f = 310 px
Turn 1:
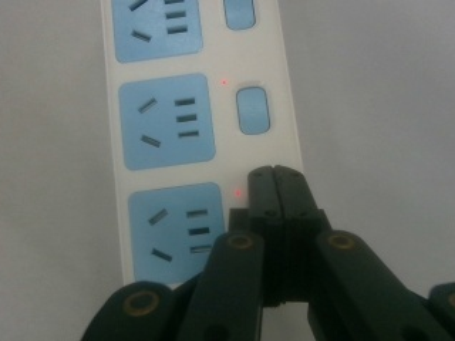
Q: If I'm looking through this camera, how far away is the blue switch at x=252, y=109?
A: ~11.6 centimeters
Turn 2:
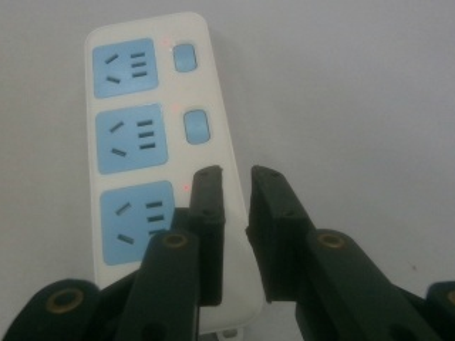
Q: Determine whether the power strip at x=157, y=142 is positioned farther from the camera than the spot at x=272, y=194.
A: Yes
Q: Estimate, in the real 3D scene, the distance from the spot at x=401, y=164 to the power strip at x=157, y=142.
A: ~13.5 centimeters
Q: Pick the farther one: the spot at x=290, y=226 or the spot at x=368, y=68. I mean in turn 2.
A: The spot at x=368, y=68
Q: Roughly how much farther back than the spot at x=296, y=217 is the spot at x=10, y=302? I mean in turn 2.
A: ~7.5 centimeters
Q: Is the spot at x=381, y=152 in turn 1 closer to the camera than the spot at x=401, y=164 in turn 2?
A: Yes
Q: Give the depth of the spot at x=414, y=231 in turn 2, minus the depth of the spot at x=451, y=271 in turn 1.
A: 3.5 centimeters
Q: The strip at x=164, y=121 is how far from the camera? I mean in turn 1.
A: ~11.7 centimeters
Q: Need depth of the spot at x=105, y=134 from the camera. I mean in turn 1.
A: ~14.9 centimeters
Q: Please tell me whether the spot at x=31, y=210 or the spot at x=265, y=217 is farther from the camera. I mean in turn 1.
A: The spot at x=31, y=210
